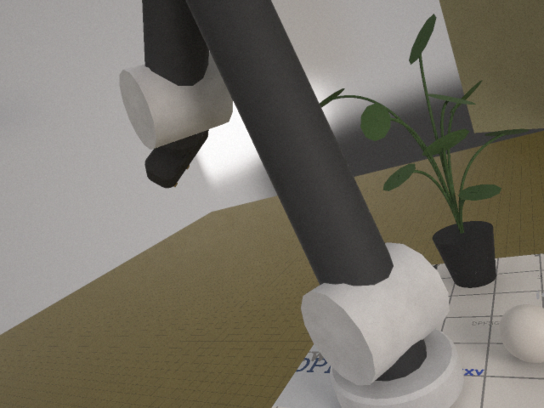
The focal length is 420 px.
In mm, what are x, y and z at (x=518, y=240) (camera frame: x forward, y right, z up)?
(2046, 1217, -178)

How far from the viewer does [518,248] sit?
6.458 ft

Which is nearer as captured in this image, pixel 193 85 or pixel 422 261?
pixel 422 261

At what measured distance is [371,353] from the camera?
14.66 inches

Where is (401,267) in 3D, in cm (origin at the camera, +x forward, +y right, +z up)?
(42.1, 13.2, -6.4)

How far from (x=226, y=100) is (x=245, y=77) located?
152 mm

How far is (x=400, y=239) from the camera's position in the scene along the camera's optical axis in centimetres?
260.2

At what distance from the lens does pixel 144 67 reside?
1.701ft

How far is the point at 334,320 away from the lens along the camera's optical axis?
1.325ft

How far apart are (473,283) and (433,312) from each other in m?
0.21

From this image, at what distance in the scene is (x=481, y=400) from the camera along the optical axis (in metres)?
0.40

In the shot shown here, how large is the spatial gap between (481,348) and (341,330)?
18.7 centimetres

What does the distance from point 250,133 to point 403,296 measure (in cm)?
22.3

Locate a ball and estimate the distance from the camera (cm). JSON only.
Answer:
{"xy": [524, 332], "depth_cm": 40.1}

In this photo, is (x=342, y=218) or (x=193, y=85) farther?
(x=193, y=85)

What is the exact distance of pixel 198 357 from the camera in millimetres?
2057

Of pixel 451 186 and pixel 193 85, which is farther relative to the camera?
pixel 451 186

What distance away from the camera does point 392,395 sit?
0.40 meters
